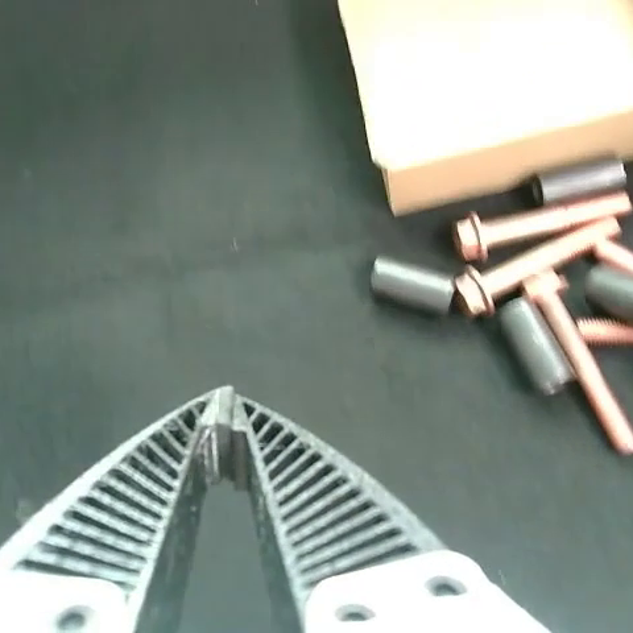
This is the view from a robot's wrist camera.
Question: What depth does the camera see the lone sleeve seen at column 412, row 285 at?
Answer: 248 mm.

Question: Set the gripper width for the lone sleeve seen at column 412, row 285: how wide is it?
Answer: 18 mm.

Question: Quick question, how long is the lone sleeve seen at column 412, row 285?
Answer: 35 mm.

